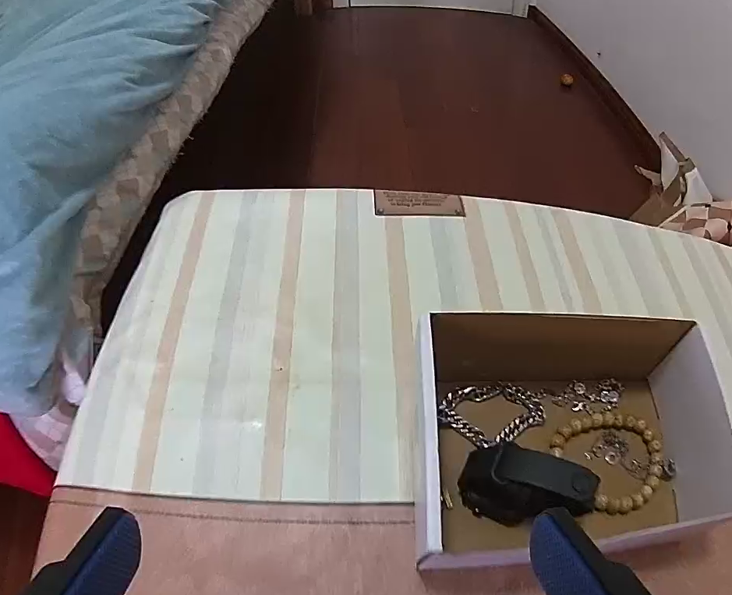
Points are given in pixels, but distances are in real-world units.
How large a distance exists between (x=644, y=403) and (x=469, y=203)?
214 mm

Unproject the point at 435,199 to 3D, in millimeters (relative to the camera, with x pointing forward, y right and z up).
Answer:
(399, 59, 84)

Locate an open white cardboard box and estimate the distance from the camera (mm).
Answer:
[426,436], 200 mm

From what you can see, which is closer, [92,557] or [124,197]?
[92,557]

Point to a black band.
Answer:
[522, 487]

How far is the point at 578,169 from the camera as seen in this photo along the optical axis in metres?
1.19

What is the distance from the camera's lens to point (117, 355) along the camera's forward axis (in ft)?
1.00

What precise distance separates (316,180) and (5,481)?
2.991 feet

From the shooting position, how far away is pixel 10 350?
0.900 feet

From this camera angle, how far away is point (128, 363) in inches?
11.91

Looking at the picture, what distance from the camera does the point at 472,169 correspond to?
115.7 cm

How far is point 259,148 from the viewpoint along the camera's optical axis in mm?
1219

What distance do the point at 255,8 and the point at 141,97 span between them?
633 millimetres

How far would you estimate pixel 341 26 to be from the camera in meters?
1.82

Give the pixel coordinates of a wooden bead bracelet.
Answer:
[642,497]

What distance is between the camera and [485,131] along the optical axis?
1276 mm

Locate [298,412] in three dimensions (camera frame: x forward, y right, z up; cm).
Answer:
(28.1, -4.1, -6.9)

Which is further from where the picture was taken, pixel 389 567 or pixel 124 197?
pixel 124 197

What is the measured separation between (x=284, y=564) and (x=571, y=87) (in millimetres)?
1767

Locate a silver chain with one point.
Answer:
(491, 416)

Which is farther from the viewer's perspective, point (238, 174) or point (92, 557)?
point (238, 174)
